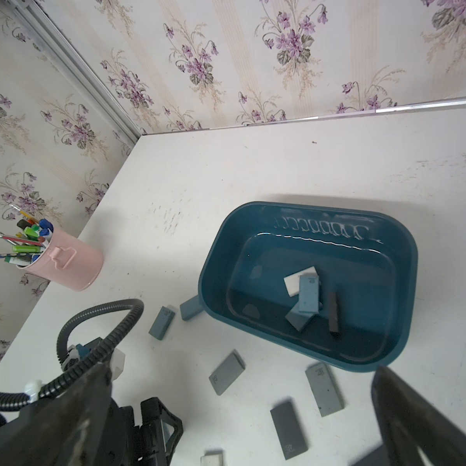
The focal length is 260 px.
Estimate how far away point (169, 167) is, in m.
0.640
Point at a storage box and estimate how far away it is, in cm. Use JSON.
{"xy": [211, 259], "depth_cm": 37.2}
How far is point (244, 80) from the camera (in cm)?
54.7
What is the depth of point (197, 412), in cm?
34.1
